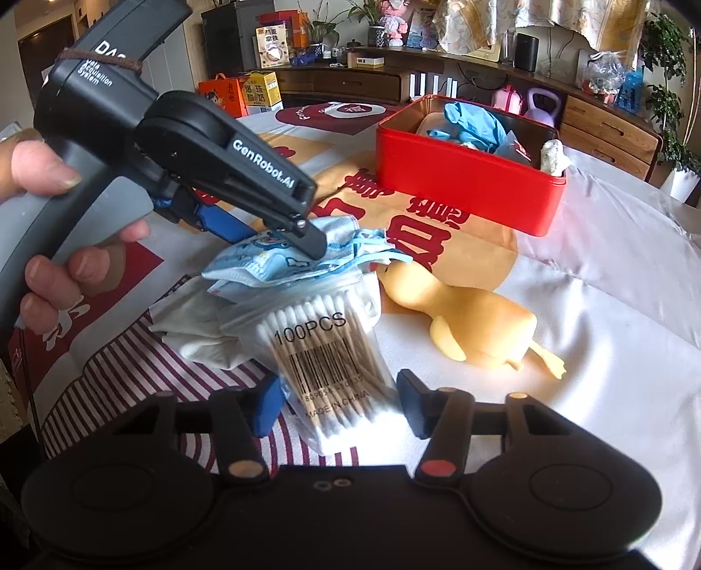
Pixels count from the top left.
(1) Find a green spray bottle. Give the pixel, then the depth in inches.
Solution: not visible
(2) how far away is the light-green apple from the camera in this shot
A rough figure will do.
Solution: no light-green apple in this image
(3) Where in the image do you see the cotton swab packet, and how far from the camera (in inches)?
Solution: <329, 351>, 6in
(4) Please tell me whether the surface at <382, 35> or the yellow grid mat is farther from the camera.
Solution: no yellow grid mat visible
